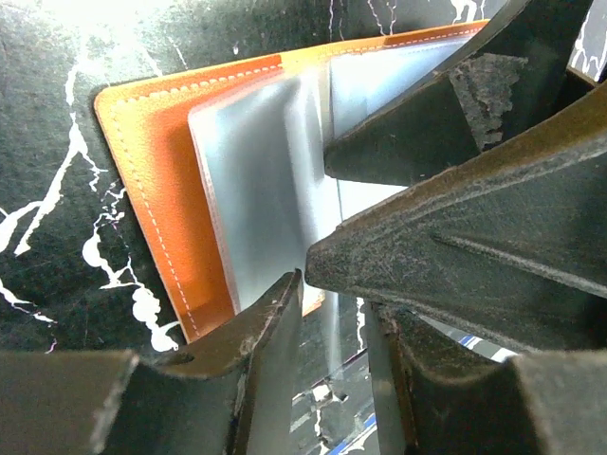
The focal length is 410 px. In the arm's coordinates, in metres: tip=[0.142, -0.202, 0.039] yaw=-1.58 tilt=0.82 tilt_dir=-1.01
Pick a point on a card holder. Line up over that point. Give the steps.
Card holder: pixel (144, 108)
Going straight down, the gripper lands at: (285, 251)
Error right in the image ≈ -0.044 m
Error up in the image ≈ 0.063 m
Image right, in the arm's axes = (cos(yaw), sin(yaw)) = (cos(-1.58), sin(-1.58)) = (-0.009, -1.000)
Image up, in the arm's axes = (-sin(yaw), cos(yaw)) = (1.000, -0.009)
Move = error right · image right + error up · image up = -0.044 · (-0.009, -1.000) + 0.063 · (1.000, -0.009) = (0.063, 0.043) m
New position = tip + move = (0.142, -0.202) + (0.063, 0.043) = (0.205, -0.159) m
Length of the move = √(0.063² + 0.043²) = 0.076 m
Lined up already (within 0.02 m)? 0.076 ≥ 0.02, so no
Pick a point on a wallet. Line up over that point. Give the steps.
Wallet: pixel (219, 130)
Going straight down, the gripper lands at: (285, 251)
Error right in the image ≈ -0.023 m
Error up in the image ≈ 0.054 m
Image right, in the arm's axes = (cos(yaw), sin(yaw)) = (cos(-1.58), sin(-1.58)) = (-0.009, -1.000)
Image up, in the arm's axes = (-sin(yaw), cos(yaw)) = (1.000, -0.009)
Move = error right · image right + error up · image up = -0.023 · (-0.009, -1.000) + 0.054 · (1.000, -0.009) = (0.054, 0.023) m
New position = tip + move = (0.142, -0.202) + (0.054, 0.023) = (0.196, -0.179) m
Length of the move = √(0.054² + 0.023²) = 0.059 m
Lined up already (within 0.02 m)? 0.059 ≥ 0.02, so no
